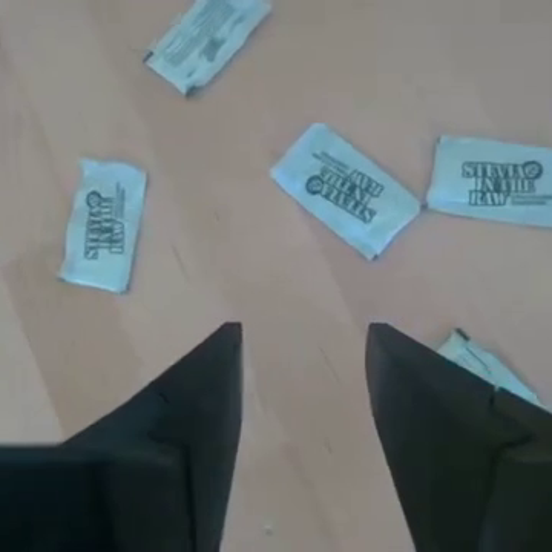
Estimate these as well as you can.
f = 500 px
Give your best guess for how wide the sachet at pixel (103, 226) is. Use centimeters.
roughly 4cm

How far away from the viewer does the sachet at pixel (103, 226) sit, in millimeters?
roughly 233mm

